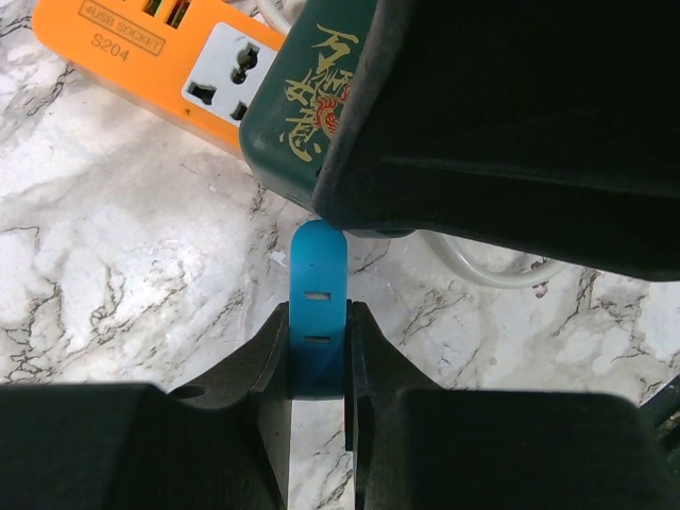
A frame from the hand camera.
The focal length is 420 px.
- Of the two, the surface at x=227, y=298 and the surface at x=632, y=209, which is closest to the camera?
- the surface at x=632, y=209
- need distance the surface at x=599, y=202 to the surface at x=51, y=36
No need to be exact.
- 192 mm
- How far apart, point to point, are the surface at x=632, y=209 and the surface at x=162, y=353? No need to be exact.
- 188 mm
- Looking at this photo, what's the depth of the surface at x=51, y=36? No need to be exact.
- 156 mm
